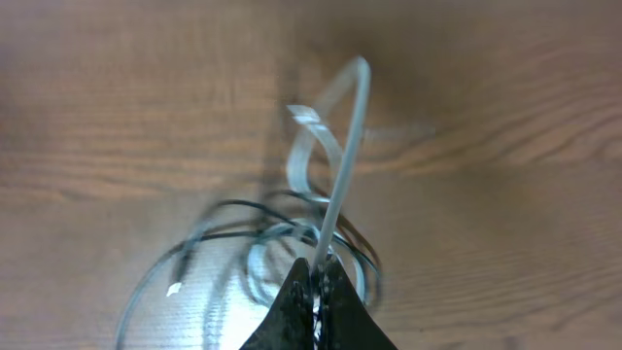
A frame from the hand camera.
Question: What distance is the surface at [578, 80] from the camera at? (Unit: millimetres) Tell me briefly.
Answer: From the lens, the surface at [578, 80] is about 341 mm away.

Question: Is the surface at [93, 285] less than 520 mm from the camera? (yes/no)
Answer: Yes

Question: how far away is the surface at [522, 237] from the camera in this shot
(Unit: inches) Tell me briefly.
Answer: The surface at [522, 237] is at a depth of 13 in.

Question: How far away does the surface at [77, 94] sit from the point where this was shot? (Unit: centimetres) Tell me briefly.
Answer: Relative to the camera, the surface at [77, 94] sits at a depth of 32 cm.

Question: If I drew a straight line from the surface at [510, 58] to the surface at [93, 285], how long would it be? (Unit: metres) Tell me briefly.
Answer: The surface at [510, 58] and the surface at [93, 285] sit about 0.50 m from each other.

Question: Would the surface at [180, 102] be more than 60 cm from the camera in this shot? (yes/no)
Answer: No

